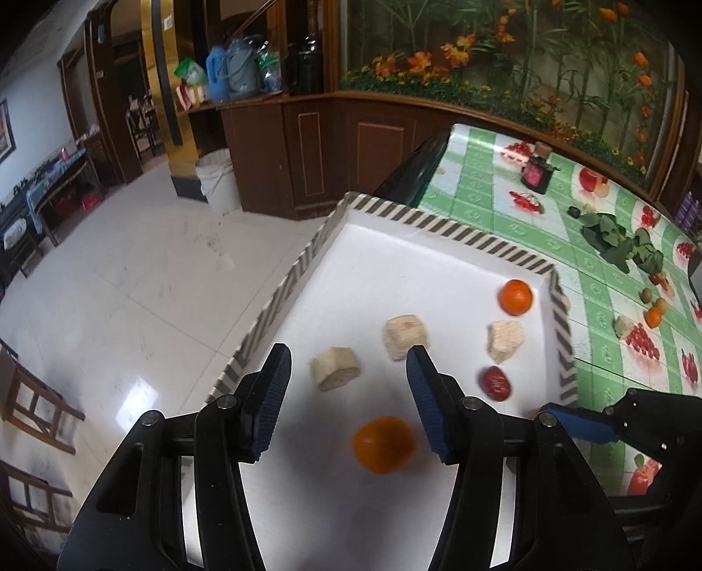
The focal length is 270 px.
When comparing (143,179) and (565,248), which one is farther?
(143,179)

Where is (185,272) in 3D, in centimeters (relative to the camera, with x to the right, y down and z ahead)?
(-89.5, -8.2, 130.1)

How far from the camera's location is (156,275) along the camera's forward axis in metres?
1.291

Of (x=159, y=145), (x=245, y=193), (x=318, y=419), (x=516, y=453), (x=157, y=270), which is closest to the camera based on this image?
(x=516, y=453)

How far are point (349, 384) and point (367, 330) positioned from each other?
4.4 cm

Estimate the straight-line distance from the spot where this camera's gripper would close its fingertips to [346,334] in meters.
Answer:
0.063

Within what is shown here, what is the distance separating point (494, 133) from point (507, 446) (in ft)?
2.003

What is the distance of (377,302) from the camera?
213mm

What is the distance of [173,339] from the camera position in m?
1.033

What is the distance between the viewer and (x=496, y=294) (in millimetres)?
225

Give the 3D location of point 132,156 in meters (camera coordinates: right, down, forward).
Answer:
(-2.635, -1.594, 2.227)

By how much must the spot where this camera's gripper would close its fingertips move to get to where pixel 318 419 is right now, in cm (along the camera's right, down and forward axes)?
(-1.8, 4.7, 2.2)

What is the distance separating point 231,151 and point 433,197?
4.630ft

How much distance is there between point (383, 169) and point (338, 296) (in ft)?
4.126

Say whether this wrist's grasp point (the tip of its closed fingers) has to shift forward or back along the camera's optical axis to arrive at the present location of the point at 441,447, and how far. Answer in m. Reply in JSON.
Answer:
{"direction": "back", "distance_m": 0.064}

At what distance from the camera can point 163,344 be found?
3.329 ft

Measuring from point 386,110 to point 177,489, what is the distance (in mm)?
1341

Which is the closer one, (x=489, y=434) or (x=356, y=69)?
(x=489, y=434)

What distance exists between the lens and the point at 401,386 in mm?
170

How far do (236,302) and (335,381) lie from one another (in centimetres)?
113.8

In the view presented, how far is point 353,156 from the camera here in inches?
50.96

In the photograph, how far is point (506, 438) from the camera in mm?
63

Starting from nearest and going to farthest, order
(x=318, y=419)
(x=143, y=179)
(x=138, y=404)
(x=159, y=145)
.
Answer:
1. (x=318, y=419)
2. (x=138, y=404)
3. (x=143, y=179)
4. (x=159, y=145)

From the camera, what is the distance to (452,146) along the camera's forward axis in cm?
49.1

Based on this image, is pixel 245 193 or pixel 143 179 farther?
pixel 143 179

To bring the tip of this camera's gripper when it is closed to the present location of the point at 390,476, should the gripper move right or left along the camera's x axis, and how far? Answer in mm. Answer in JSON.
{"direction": "right", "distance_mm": 25}

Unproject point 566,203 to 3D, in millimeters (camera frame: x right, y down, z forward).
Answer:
(425, -162, 380)
